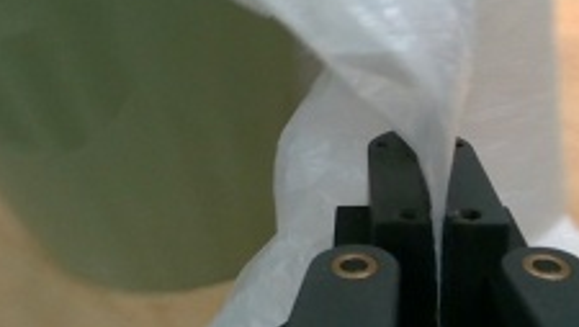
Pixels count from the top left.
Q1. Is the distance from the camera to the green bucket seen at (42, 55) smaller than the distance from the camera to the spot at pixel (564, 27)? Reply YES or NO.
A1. YES

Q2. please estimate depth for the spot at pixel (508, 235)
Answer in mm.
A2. ~75 millimeters

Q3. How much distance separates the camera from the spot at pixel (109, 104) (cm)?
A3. ~18.4 centimeters

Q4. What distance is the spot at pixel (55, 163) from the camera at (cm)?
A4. ~20.2 centimeters

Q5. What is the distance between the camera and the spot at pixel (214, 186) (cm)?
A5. ~21.6 centimeters

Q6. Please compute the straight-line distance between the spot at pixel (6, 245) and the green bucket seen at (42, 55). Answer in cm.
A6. ~14.8 centimeters

